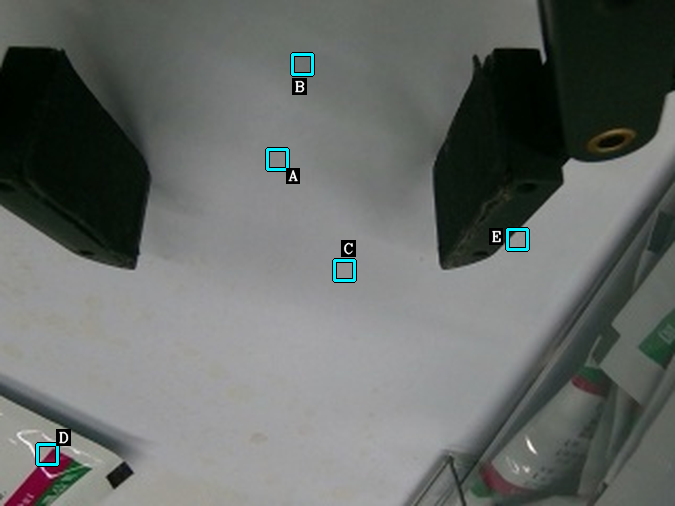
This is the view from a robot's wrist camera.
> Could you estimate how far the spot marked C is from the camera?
Roughly 12.2 cm.
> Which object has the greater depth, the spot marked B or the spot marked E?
The spot marked E.
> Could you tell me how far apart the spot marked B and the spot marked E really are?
Roughly 7.0 cm.
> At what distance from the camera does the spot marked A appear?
Roughly 10.7 cm.
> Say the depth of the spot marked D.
Roughly 13.8 cm.
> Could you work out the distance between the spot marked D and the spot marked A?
Roughly 11.7 cm.
